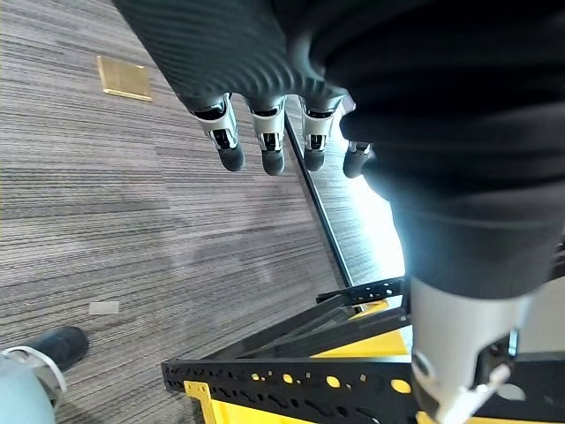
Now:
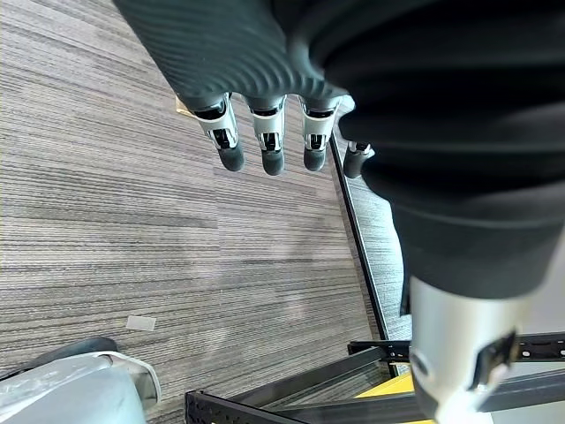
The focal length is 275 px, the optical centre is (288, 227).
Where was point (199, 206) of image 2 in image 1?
[146, 188]
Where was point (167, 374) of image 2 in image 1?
[139, 349]
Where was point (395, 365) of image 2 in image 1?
[358, 307]
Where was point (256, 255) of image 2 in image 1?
[214, 229]
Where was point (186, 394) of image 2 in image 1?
[162, 364]
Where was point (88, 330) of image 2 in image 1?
[51, 322]
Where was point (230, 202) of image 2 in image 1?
[180, 181]
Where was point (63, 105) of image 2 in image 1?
out of view
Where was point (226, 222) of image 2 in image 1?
[178, 201]
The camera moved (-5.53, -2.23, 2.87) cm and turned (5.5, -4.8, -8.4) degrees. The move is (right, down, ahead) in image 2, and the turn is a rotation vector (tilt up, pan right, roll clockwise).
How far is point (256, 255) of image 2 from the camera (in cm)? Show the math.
In image 1: (214, 229)
Lens distortion: small
With the camera's turn undone = (214, 229) rotated by (-5.5, 4.8, 8.4) degrees = (237, 246)
Shift in x = 237 - 256 = -19 px
Pixels from centre = 237 - 288 = -51 px
Depth = (focal length * move right - pixels from centre * move ahead) / shift = (275 * (-5.53) - (-51) * 2.87) / (-19) = (-1520.75 - (-146.37)) / (-19) = -1374.38 / (-19) = 72.3 cm
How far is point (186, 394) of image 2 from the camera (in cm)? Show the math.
In image 1: (162, 364)
Lens distortion: small
With the camera's turn undone = (162, 364) rotated by (-5.5, 4.8, 8.4) degrees = (163, 374)
Shift in x = 163 - 186 = -23 px
Pixels from centre = 163 - 288 = -125 px
Depth = (focal length * move right - pixels from centre * move ahead) / shift = (275 * (-5.53) - (-125) * 2.87) / (-23) = (-1520.75 - (-358.75)) / (-23) = -1162 / (-23) = 50.5 cm
